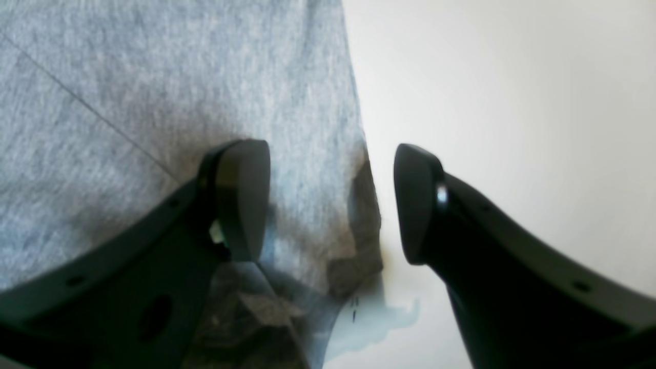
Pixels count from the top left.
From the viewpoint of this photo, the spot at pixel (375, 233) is 15.0 centimeters away.
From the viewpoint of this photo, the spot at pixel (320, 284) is 14.6 centimeters away.
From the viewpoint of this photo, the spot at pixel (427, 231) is 8.3 centimeters away.
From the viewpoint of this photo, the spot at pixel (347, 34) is 13.6 centimeters away.
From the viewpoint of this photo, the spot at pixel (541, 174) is 18.3 centimeters away.
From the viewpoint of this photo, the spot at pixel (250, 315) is 12.9 centimeters away.
